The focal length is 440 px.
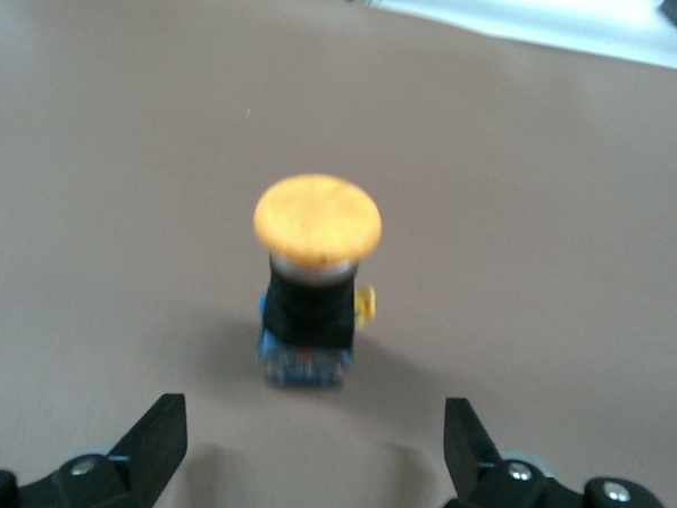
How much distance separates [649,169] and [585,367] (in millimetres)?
218

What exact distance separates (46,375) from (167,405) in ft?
0.20

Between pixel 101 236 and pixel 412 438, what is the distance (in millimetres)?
175

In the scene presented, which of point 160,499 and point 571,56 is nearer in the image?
point 160,499

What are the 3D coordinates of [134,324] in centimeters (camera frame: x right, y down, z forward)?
(-8.6, 3.0, 18.5)

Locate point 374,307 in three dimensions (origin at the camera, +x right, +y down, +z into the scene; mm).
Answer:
(15, 23, 190)

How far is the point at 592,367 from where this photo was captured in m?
0.19

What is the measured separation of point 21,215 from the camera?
224 millimetres

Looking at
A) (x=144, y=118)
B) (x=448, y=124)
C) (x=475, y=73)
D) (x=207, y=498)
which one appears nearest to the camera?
(x=207, y=498)

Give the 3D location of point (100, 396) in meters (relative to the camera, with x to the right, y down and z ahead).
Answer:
(-0.088, 0.052, 0.162)

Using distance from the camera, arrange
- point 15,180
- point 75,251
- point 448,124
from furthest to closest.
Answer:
point 448,124, point 15,180, point 75,251

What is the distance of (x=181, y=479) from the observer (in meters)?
0.14

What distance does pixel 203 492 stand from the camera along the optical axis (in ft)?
0.47

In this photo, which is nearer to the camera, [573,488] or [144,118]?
[573,488]

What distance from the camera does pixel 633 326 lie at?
21.4cm

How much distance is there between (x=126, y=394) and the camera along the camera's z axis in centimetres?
16.3

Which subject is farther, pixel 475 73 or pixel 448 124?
pixel 475 73

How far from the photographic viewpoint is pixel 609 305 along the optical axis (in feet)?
0.73

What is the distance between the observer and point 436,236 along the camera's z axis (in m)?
0.25

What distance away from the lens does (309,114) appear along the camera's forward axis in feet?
1.10

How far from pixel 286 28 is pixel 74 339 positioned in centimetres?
39.3

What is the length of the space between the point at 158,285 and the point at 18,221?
0.284ft

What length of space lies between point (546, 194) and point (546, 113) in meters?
0.13
